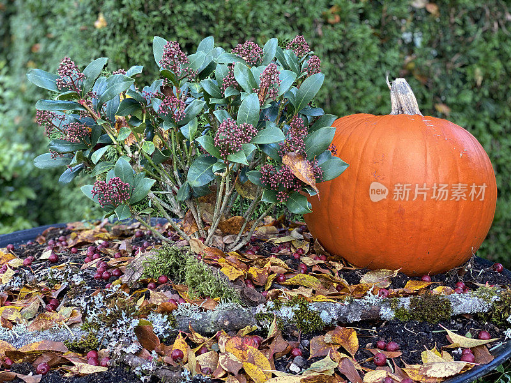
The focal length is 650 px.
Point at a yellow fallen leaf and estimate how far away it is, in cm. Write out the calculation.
Location: (465, 340)
Opposite edges: (440, 326), (497, 339)
Size in pixels = sqrt((497 - 440)**2 + (339 - 326)**2) = 58 px
Real size ~ 6.9 cm
Distance from the camera = focal length * real size / size in pixels = 650 * 6.9 / 58 = 77.3 cm
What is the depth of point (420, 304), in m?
0.800
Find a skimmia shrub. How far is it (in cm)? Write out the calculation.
Location: (193, 133)
Opposite edges: (45, 131), (334, 131)
Size in pixels = 334 - 45 = 289 px
Real size ~ 36.3 cm
Distance from the camera = focal length * real size / size in pixels = 650 * 36.3 / 289 = 81.6 cm
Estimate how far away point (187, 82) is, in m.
0.829
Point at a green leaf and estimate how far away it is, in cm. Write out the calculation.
Location: (58, 105)
Opposite edges: (36, 104), (86, 109)
Size in pixels = sqrt((86 - 36)**2 + (109 - 104)**2) = 50 px
Real size ~ 6.2 cm
Distance from the camera = focal length * real size / size in pixels = 650 * 6.2 / 50 = 80.6 cm
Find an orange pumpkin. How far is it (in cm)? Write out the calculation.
Location: (405, 191)
Opposite edges: (304, 216), (492, 168)
Size in pixels = sqrt((492 - 304)**2 + (216 - 168)**2) = 194 px
Real size ~ 26.2 cm
Distance from the camera = focal length * real size / size in pixels = 650 * 26.2 / 194 = 87.8 cm
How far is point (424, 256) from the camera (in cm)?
88.1
